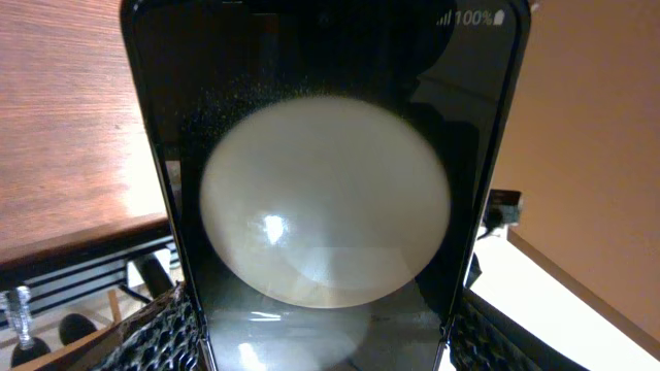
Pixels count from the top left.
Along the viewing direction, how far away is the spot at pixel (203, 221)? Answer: Around 77 mm
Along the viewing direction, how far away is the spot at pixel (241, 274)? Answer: Around 84 mm
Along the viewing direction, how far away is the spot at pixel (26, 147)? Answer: Around 254 mm
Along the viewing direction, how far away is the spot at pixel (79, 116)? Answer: Around 266 mm
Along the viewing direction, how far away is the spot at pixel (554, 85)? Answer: Around 727 mm
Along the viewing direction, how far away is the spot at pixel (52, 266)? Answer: Around 318 mm
